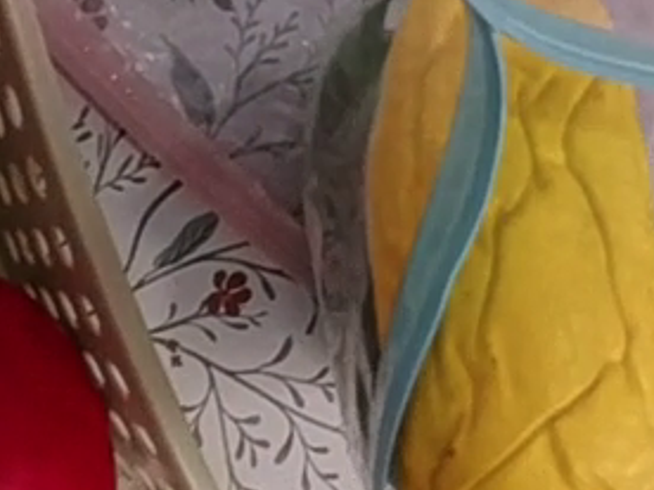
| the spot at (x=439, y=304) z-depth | 117 mm |
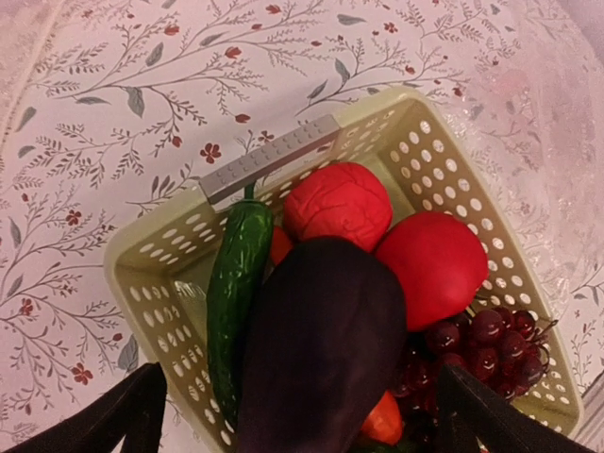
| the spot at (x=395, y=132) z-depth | 216 mm |
